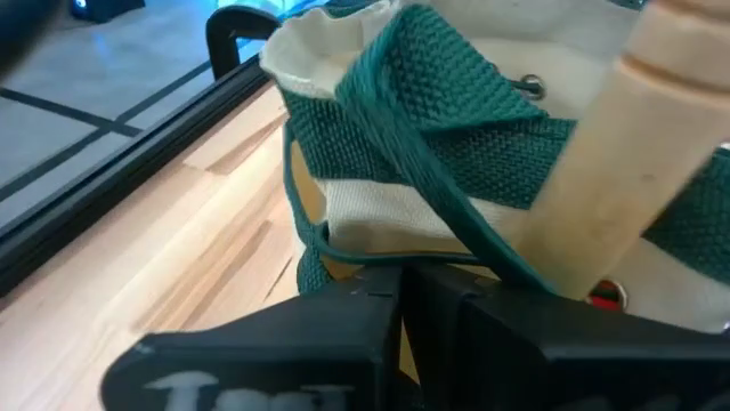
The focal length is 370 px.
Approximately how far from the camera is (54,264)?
20.6 centimetres

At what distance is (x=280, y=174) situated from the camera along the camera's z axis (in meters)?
0.271

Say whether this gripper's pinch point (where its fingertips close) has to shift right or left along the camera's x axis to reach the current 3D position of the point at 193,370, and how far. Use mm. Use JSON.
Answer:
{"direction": "left", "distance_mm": 26}

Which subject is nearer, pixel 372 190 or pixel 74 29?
pixel 372 190

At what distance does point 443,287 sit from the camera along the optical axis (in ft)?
0.234

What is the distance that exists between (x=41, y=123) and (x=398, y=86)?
227.2 centimetres

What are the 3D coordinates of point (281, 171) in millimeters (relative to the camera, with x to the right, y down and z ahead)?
(-64, -27, 273)

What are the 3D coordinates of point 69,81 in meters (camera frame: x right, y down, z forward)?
(-1.639, -0.700, 2.006)

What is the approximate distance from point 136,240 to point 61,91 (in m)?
2.343

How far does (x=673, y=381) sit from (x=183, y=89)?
2.330 metres

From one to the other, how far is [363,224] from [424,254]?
0.057ft

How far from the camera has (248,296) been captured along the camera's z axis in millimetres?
200

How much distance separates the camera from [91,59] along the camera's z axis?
219.3cm

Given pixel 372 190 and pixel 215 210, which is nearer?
pixel 372 190

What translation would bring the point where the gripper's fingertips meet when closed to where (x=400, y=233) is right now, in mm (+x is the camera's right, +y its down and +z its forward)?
(-2, -13, -17)

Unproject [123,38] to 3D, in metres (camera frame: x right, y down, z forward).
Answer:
(-1.628, -1.141, 2.442)

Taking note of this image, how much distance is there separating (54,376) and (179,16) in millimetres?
3268

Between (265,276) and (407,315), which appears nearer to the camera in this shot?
(407,315)

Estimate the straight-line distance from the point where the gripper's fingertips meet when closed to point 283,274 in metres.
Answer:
0.117

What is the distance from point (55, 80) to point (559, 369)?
2723 millimetres

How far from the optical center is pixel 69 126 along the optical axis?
171.8 cm

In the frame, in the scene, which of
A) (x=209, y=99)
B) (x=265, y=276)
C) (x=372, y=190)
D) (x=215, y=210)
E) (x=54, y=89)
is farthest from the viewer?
(x=54, y=89)

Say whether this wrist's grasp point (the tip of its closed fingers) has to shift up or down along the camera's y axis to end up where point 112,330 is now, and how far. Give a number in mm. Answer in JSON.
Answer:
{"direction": "down", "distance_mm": 41}

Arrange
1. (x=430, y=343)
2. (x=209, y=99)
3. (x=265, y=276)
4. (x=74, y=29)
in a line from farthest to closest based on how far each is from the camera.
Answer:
1. (x=74, y=29)
2. (x=209, y=99)
3. (x=265, y=276)
4. (x=430, y=343)

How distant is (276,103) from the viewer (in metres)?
0.338

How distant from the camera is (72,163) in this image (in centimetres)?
152.9

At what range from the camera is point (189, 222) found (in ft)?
0.768
